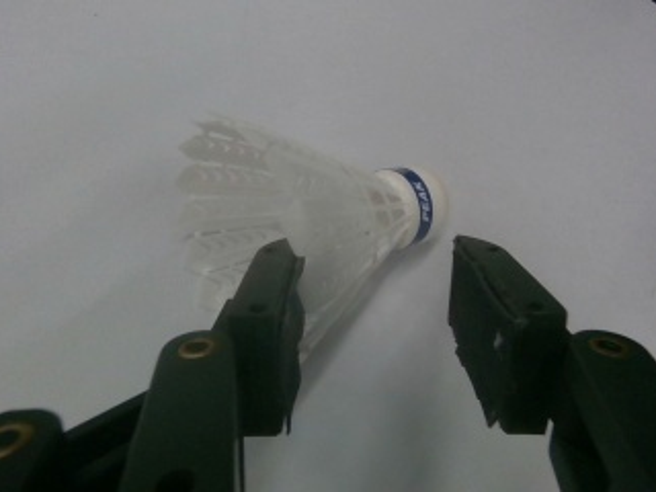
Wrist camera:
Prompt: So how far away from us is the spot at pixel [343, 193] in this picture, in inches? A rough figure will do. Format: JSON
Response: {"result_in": 4}

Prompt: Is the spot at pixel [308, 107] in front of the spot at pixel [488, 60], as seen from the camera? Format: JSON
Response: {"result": true}

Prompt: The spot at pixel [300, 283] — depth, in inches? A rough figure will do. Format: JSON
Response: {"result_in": 4}

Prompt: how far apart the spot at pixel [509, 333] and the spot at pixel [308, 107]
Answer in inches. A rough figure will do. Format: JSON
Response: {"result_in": 5}

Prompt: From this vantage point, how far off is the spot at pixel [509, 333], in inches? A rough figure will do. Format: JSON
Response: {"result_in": 3}

